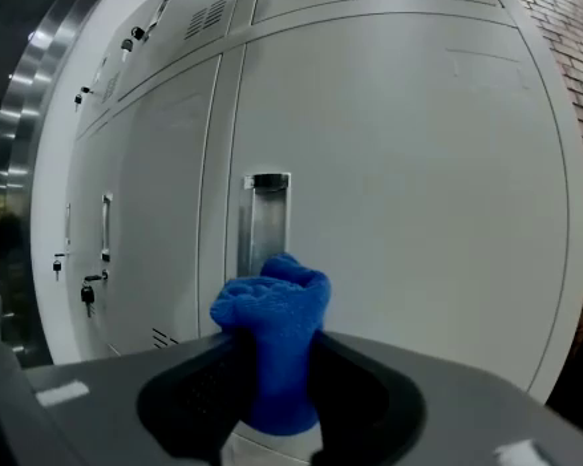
Point [211, 142] appears at a camera distance of 164 mm.
The segment joining point [215, 242] and point [429, 325] has a length of 168 mm.
Straight-line distance, point [211, 142] to point [292, 398]: 199 mm.
Between point [282, 179] and point [397, 219], the more distant from the lens is point [282, 179].
